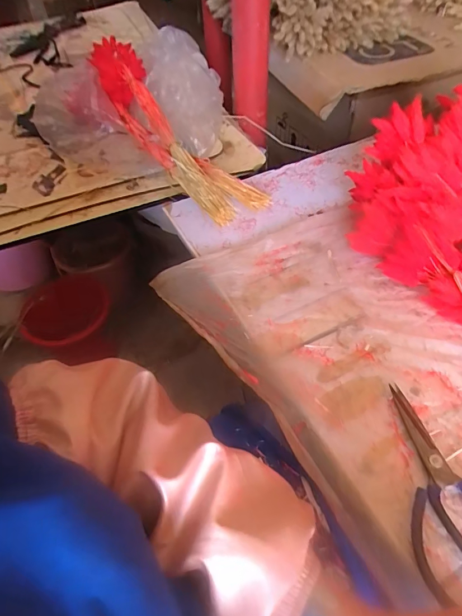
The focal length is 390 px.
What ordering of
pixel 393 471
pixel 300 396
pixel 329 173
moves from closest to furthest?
pixel 393 471
pixel 300 396
pixel 329 173

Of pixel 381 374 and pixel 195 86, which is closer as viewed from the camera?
pixel 381 374

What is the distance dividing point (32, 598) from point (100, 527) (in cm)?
4.0

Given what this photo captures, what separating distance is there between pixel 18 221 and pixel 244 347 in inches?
20.00

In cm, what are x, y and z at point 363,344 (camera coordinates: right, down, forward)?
(15.7, 4.3, 46.2)

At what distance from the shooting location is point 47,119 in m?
0.812

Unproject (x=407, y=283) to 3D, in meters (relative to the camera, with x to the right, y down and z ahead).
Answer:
(0.229, -0.032, 0.508)

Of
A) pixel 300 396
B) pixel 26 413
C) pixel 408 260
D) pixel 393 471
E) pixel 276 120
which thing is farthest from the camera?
pixel 276 120

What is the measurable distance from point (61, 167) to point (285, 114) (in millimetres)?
672

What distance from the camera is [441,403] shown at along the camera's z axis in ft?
1.342

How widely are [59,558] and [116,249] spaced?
987mm

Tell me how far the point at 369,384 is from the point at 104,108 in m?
0.743

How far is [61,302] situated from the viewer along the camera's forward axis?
0.913 meters

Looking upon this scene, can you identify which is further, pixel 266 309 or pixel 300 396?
pixel 266 309

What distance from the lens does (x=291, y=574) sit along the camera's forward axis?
233 millimetres

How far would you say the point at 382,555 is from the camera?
0.327 m

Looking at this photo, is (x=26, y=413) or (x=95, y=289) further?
(x=95, y=289)

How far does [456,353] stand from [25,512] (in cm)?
44.5

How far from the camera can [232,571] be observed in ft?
0.776

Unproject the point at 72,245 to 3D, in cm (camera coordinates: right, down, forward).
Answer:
(-42.9, -16.9, 106.5)

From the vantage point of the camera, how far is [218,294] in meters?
0.516

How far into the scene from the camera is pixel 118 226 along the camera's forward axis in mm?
1013

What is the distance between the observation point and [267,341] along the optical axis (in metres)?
0.466
